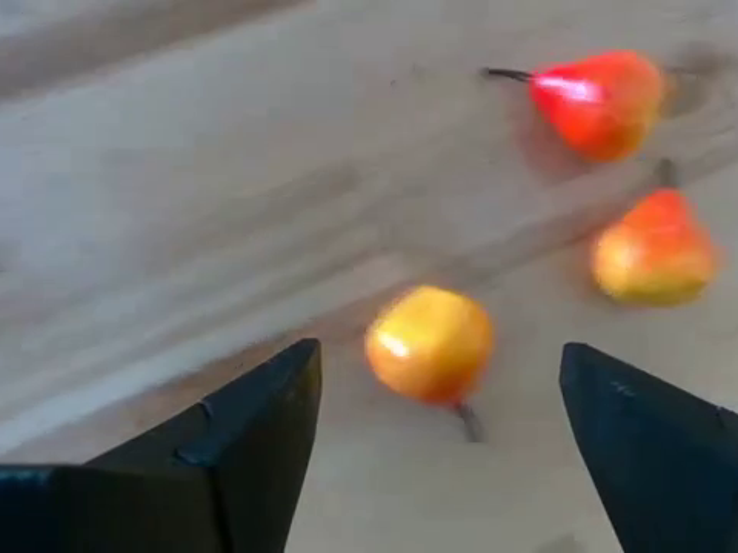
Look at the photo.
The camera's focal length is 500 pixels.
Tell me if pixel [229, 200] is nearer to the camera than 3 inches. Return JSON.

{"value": false}

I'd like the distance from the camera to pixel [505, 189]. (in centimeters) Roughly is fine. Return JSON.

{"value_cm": 15}

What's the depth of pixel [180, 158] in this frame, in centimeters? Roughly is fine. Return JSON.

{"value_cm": 15}

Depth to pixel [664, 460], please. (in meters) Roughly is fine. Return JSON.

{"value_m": 0.07}

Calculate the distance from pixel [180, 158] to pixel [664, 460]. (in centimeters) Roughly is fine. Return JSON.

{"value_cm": 14}

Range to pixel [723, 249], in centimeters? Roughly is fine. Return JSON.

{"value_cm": 16}

